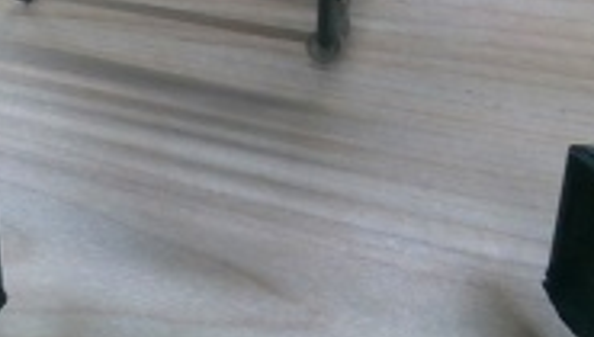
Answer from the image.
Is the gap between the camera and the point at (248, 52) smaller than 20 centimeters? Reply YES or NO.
YES.

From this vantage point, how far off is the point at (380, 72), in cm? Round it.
I'd say 13 centimeters.

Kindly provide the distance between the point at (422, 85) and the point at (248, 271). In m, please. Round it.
It's about 0.05 meters.

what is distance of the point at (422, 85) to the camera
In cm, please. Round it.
It's about 13 centimeters away.

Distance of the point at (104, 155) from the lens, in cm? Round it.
I'd estimate 12 centimeters.

